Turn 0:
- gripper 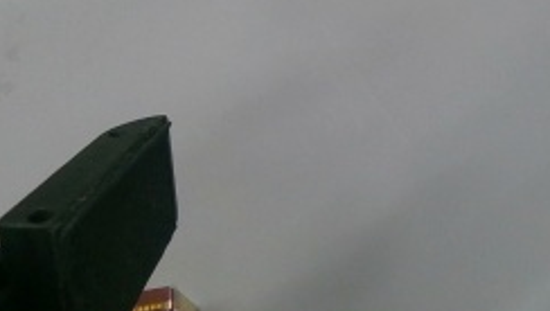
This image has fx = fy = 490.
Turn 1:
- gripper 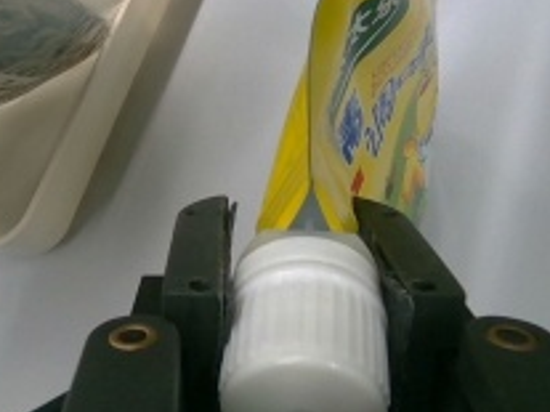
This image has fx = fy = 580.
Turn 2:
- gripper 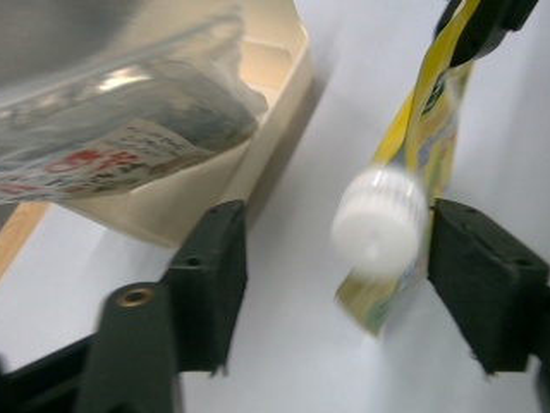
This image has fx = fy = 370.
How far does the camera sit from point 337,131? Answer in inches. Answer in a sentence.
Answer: From the viewpoint of this photo, point 337,131 is 13.0 in away.
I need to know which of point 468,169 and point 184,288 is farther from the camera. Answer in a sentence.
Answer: Out of point 468,169 and point 184,288, the one further from the camera is point 468,169.
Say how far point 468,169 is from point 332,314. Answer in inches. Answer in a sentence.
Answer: The actual distance between point 468,169 and point 332,314 is close to 6.0 in.
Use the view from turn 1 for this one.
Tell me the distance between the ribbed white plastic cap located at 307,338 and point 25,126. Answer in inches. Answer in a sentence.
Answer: The 3D distance between the ribbed white plastic cap located at 307,338 and point 25,126 comes to 11.0 in.
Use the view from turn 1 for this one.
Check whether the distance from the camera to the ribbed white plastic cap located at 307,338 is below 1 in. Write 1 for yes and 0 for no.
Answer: 0
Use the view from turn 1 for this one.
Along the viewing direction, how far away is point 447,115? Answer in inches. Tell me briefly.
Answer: Point 447,115 is at a depth of 11.1 in.
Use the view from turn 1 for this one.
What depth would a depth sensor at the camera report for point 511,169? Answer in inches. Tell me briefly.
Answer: The image puts point 511,169 at a depth of 10.7 in.
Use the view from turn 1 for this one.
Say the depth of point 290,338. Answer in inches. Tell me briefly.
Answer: The distance between the lens and point 290,338 is 3.0 in.
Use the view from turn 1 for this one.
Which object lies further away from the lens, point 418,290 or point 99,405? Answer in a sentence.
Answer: Out of point 418,290 and point 99,405, the one further from the camera is point 418,290.
